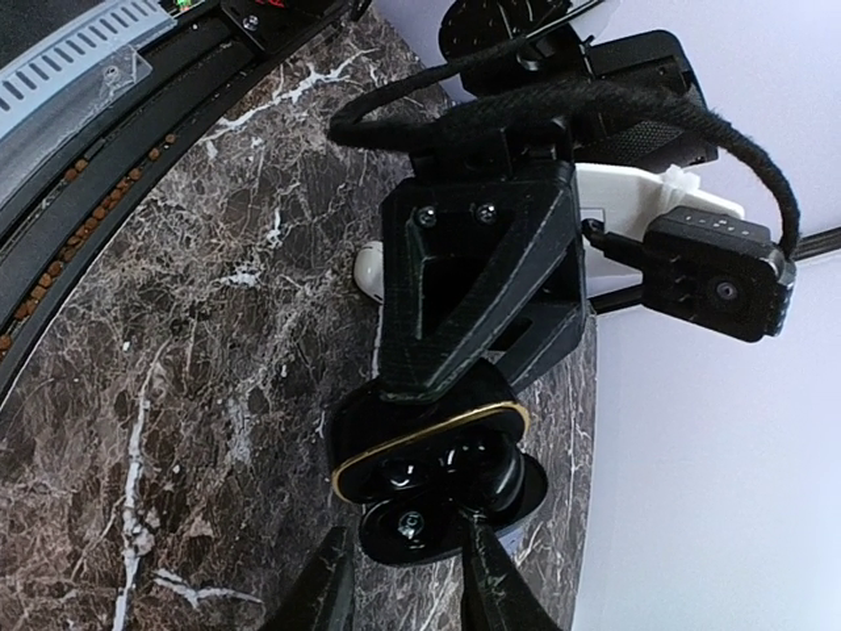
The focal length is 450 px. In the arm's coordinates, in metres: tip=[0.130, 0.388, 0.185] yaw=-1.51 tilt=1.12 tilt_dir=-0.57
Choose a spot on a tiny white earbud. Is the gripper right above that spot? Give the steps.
Tiny white earbud: at (369, 259)
Spot straight below the gripper: (152, 492)
Error right in the picture ~ 0.134 m
Error up in the picture ~ 0.179 m
Picture right, in the arm's axes = (cos(yaw), sin(yaw)) = (cos(-1.51), sin(-1.51)) = (0.061, -0.998)
Picture up, in the arm's axes = (-sin(yaw), cos(yaw)) = (0.998, 0.061)
Move = error right * picture right + error up * picture up = 0.134 * (0.061, -0.998) + 0.179 * (0.998, 0.061) = (0.187, -0.123) m
Goal = tip + move = (0.130, 0.388) + (0.187, -0.123) = (0.317, 0.265) m
Distance to move = sqrt(0.187**2 + (-0.123)**2) = 0.224 m
Lined up (within 0.02 m)? 0.224 >= 0.02, so no
